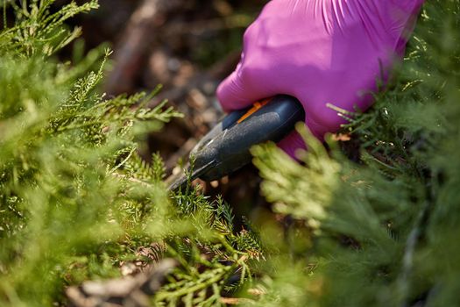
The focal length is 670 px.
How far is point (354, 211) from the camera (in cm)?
34.9
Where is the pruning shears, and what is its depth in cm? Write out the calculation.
Location: (240, 139)
Edge pixels: (168, 188), (298, 100)
Apparent size = √((298 - 168)² + (188 - 100)²) = 157 px
Real size ≈ 10.5 cm
Depth = focal length · real size / apparent size = 670 · 10.5 / 157 = 44.8 cm
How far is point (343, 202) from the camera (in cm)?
35.0
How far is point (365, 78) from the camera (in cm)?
42.1
